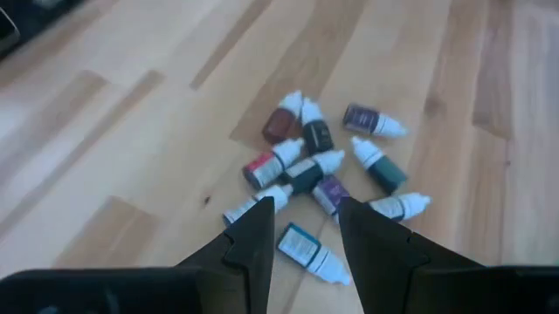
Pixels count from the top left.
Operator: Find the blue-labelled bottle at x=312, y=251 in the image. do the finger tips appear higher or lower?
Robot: higher
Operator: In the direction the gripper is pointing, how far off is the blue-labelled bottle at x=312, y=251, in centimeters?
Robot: 3.9 cm
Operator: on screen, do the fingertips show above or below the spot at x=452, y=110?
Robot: below
